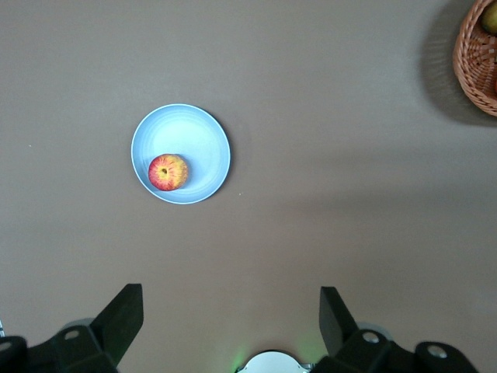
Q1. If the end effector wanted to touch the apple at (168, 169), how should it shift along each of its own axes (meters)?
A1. That's 0.15 m to the left, 0.07 m up and 0.41 m forward.

